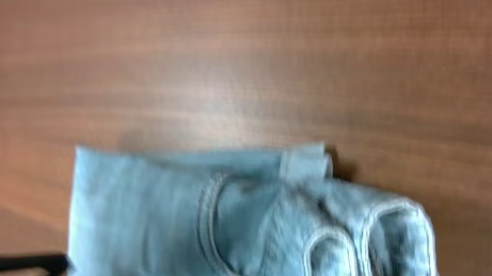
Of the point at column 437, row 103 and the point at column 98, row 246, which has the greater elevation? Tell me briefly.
It's the point at column 98, row 246.

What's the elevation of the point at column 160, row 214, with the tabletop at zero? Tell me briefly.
Its height is 53 mm.

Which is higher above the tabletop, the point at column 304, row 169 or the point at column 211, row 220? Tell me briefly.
The point at column 211, row 220 is higher.

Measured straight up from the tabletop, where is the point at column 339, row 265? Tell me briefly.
It's 70 mm up.

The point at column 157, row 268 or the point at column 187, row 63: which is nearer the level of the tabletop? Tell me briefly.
The point at column 187, row 63 is lower.

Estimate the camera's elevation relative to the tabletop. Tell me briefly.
The camera is at 249 mm.

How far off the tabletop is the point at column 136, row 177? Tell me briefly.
Its height is 50 mm.

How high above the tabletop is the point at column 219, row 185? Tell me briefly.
It's 50 mm up.

